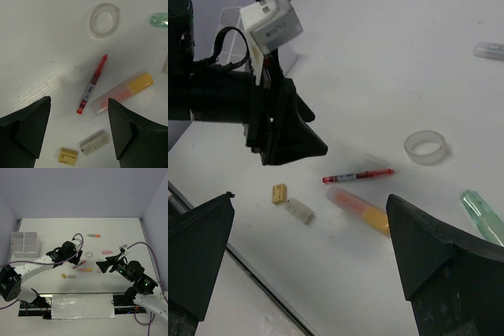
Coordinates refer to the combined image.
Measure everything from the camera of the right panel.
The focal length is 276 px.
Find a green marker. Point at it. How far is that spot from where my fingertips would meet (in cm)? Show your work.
Where the fingertips would meet: pixel (308, 201), depth ≈ 14.9 cm
Green marker: pixel (488, 220), depth ≈ 30.9 cm
Forward = object depth − fingertip depth = 30.9 − 14.9 = 16.0 cm
Right of the fingertips ≈ 19.8 cm
Down from the fingertips ≈ 4.2 cm
Total distance = √(forward² + right² + down²) = √(16.0² + 19.8² + 4.2²) = 25.8 cm
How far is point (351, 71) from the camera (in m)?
0.552
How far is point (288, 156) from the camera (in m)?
0.323
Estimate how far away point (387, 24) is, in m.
0.571
